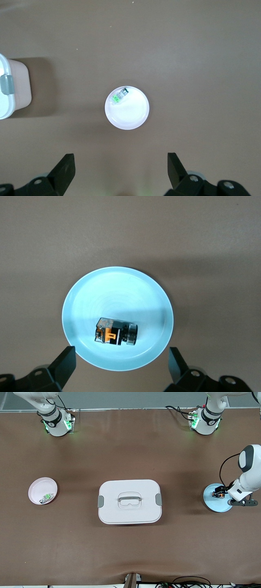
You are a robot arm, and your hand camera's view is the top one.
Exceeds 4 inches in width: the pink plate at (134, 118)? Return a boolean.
True
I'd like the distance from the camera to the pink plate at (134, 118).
26.5 inches.
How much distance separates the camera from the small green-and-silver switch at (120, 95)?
25.4 inches.
